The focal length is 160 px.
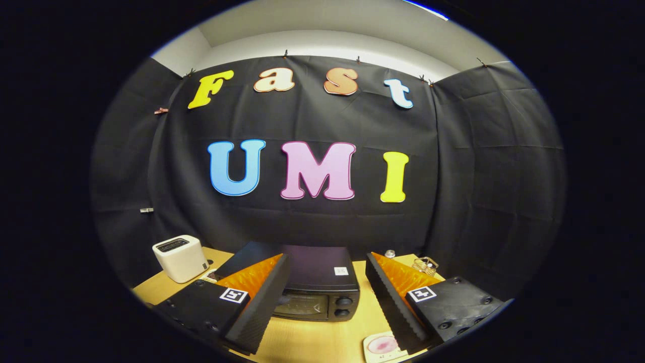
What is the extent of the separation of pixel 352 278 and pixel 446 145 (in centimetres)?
102.4

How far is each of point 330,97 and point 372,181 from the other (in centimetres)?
58.1

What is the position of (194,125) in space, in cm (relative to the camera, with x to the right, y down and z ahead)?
(-80.5, -43.8, 68.3)

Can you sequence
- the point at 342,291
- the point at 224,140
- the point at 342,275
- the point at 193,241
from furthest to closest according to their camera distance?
the point at 224,140, the point at 193,241, the point at 342,275, the point at 342,291

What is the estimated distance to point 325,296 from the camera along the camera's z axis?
259 millimetres

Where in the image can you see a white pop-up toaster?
[180,257]

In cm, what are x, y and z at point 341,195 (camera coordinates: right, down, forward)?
(7.2, 4.4, 81.3)

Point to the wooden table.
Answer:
(312, 340)

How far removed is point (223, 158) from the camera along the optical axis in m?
0.738

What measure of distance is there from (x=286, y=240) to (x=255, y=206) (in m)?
0.252

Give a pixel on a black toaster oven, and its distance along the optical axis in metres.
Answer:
[317, 287], 0.275 metres

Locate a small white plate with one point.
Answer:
[384,347]

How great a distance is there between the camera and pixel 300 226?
0.794 m

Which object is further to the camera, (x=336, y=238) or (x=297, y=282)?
(x=336, y=238)

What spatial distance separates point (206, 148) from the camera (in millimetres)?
712

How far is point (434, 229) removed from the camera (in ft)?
2.885

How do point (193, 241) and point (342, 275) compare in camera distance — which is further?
point (193, 241)

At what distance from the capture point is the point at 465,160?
696mm

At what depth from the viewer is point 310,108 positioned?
0.771m

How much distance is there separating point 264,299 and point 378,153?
868 millimetres

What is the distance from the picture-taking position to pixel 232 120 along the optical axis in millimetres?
723
